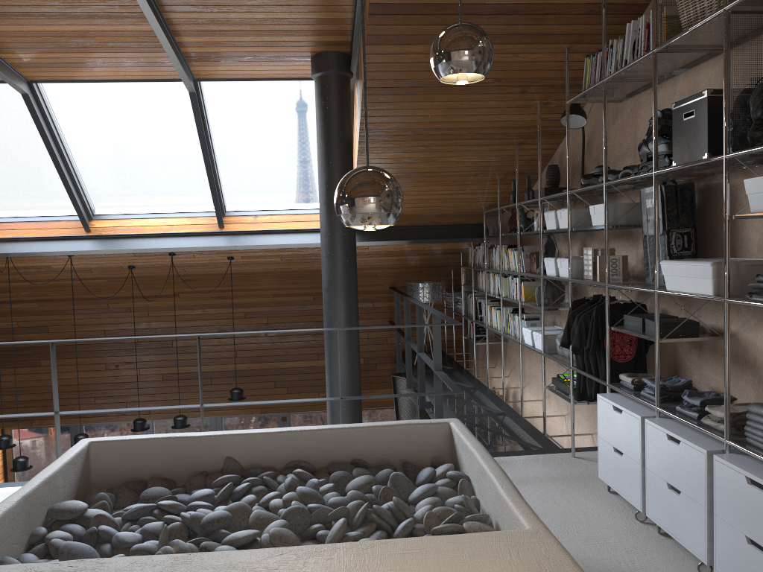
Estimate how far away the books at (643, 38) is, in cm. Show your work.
Endpoints: (642, 15), (641, 57)
Real span ≈ 21.9 cm
Apparent span = √((642 - 641)² + (57 - 15)²) = 42 px
Focal length ≈ 660 px
Depth = focal length · real span / apparent span = 660 · 21.9 / 42 = 344.1 cm
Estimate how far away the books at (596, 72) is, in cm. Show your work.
Endpoints: (606, 50), (585, 90)
Real span ≈ 28.5 cm
Apparent span = √((606 - 585)² + (90 - 50)²) = 45 px
Depth = focal length · real span / apparent span = 660 · 28.5 / 45 = 418.0 cm
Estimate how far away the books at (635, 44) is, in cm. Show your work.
Endpoints: (647, 16), (623, 66)
Real span ≈ 30.5 cm
Apparent span = √((647 - 623)² + (66 - 16)²) = 55 px
Depth = focal length · real span / apparent span = 660 · 30.5 / 55 = 366.0 cm
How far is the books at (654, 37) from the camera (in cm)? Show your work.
Endpoints: (647, 14), (646, 53)
Real span ≈ 20.0 cm
Apparent span = √((647 - 646)² + (53 - 14)²) = 39 px
Depth = focal length · real span / apparent span = 660 · 20.0 / 39 = 338.5 cm
